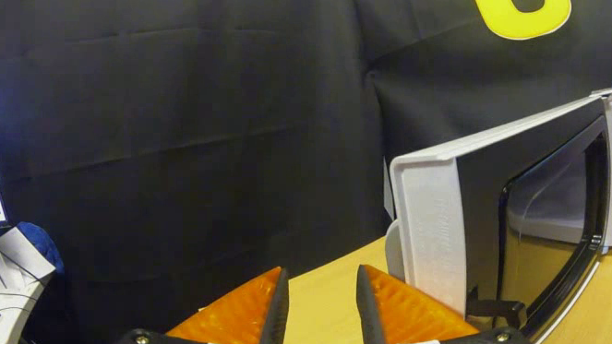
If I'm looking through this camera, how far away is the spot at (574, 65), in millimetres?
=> 467 mm
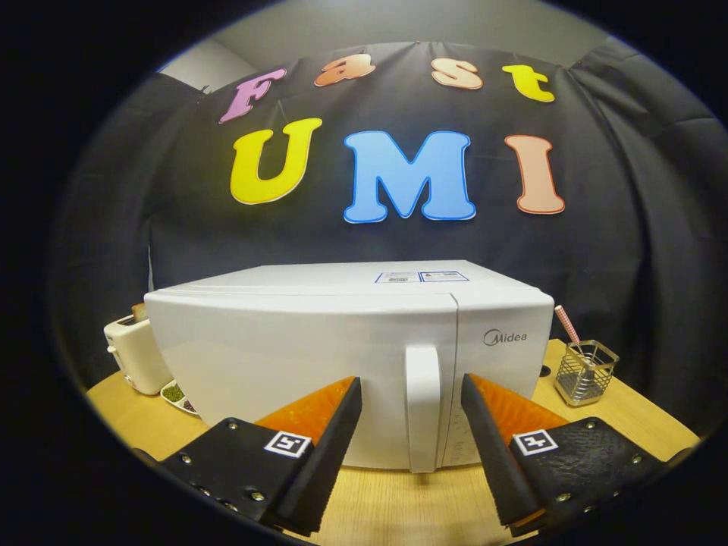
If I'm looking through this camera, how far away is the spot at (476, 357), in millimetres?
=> 140 mm
